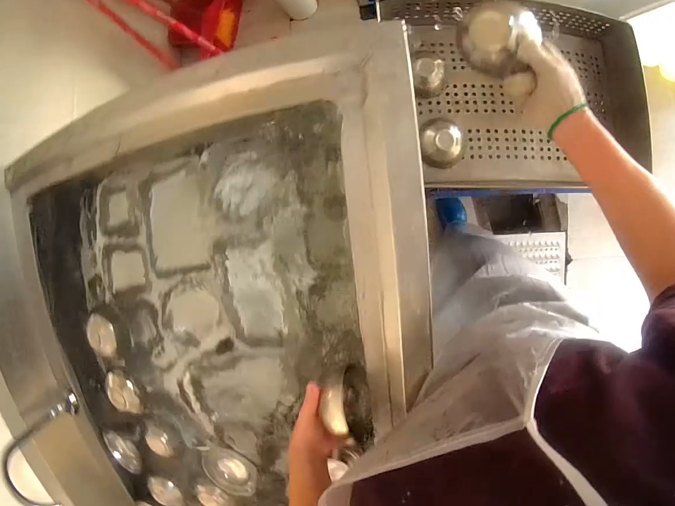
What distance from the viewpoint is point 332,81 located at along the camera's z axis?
1.173 feet

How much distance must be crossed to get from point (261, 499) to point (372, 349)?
0.414 m

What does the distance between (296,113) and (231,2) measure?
3.671 feet

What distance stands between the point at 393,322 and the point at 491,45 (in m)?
0.353

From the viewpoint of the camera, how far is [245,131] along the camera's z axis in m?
0.400

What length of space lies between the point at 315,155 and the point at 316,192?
4.5 centimetres

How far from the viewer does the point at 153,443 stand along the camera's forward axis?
55.9 centimetres

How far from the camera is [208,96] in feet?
1.255

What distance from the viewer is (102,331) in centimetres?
51.5

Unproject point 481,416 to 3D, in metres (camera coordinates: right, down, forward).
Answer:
(0.097, 0.111, 0.212)

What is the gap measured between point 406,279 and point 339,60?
25.3cm

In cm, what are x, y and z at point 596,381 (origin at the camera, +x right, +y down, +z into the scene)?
(15.2, 7.3, 16.0)

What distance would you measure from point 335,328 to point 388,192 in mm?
180

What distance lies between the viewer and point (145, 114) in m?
0.404

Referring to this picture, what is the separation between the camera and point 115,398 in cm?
53.7

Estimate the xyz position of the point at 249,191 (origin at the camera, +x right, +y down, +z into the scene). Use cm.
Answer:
(-10.7, -7.6, 42.3)

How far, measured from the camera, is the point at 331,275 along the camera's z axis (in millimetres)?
441

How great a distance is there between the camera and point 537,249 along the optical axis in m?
1.140
